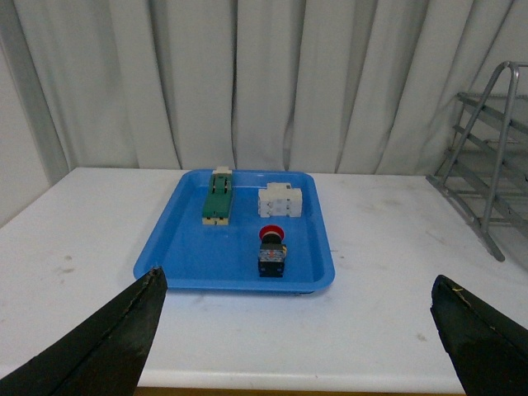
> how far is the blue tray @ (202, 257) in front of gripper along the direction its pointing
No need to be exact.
About 30 cm
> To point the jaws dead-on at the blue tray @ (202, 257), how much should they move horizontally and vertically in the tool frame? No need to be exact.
Left: 10 cm and down: 24 cm
